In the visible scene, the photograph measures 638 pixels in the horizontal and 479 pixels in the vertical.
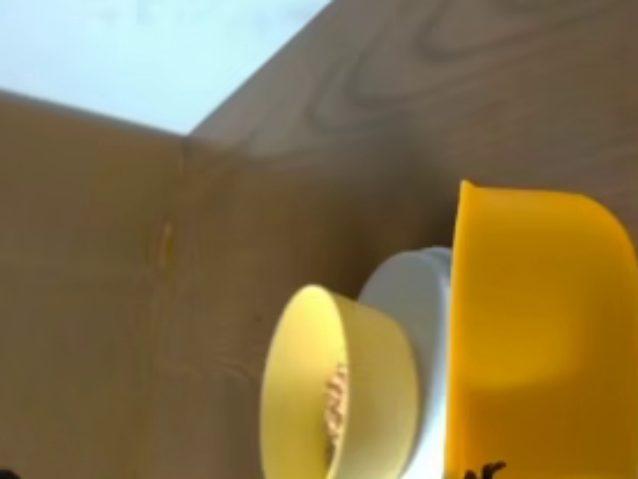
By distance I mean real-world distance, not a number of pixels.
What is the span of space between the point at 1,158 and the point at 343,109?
0.652m

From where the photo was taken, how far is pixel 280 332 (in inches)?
17.21

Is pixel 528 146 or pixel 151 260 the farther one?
pixel 151 260

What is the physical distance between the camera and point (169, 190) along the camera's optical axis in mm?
1180

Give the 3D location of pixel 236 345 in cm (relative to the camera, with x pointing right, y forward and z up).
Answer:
(-8.1, 77.9, -10.9)

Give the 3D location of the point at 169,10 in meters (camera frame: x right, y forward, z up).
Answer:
(-0.145, 0.790, 0.227)

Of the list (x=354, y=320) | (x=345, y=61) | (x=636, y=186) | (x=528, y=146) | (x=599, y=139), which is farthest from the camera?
(x=345, y=61)

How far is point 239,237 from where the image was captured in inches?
33.36

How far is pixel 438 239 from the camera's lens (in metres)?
0.454

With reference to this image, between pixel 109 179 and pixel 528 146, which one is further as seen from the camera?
pixel 109 179

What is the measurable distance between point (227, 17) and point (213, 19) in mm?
19

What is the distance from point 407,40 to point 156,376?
2.344 ft

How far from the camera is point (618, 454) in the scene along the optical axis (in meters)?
0.113

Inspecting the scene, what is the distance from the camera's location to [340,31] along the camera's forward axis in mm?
675

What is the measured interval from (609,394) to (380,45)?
0.505 meters

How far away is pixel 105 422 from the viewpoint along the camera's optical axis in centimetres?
110.6

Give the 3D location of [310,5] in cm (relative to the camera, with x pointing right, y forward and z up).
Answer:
(-0.5, 72.9, 21.9)

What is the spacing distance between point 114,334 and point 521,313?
1.069m

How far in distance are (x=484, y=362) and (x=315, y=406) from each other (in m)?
0.343

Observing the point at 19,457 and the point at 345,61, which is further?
the point at 19,457

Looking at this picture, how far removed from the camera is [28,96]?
1.126 metres

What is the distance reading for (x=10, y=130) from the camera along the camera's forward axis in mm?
1113

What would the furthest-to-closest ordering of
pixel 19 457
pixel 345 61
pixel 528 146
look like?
pixel 19 457
pixel 345 61
pixel 528 146
